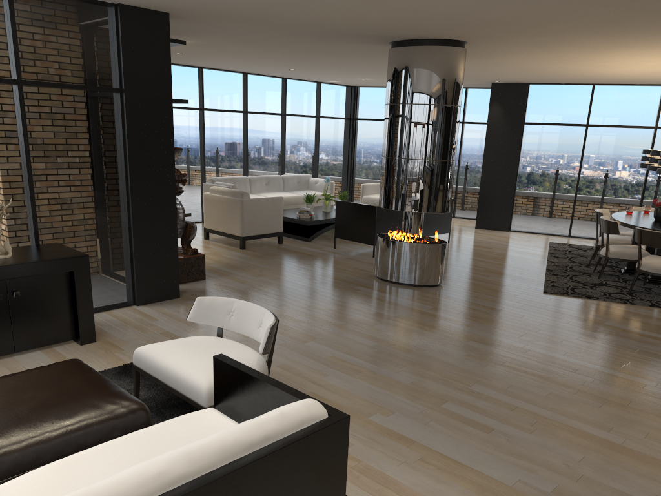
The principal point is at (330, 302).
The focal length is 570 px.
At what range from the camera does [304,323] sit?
17.7ft

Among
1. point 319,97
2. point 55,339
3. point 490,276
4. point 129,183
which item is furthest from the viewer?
point 319,97

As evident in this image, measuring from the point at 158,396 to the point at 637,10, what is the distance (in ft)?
15.0

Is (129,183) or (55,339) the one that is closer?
(55,339)

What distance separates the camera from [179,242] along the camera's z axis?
29.1 feet

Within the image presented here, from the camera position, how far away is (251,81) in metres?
10.9

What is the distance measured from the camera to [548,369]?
15.0 feet

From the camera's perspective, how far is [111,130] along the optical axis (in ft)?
17.1

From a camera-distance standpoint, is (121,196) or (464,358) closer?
(464,358)

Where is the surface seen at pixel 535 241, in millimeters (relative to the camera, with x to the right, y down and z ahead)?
(3670, -1088, 10204)

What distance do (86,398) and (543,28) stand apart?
4.97 metres

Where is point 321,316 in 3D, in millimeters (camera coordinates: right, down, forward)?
(-86, 134, 5639)

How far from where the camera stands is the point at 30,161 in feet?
15.5

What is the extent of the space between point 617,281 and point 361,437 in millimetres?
5507

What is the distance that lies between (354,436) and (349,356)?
128 centimetres

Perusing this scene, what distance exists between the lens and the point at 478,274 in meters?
7.59

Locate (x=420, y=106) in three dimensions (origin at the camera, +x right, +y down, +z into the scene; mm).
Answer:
(993, -2157, 6281)

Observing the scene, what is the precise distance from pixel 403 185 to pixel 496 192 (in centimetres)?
512

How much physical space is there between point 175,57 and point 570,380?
7.52 m

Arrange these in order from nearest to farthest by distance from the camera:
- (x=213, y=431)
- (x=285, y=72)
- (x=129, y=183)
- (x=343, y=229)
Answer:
(x=213, y=431) < (x=129, y=183) < (x=343, y=229) < (x=285, y=72)

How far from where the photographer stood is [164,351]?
3441 millimetres

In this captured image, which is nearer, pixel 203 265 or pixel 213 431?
pixel 213 431

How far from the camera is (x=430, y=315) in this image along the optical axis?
580 cm
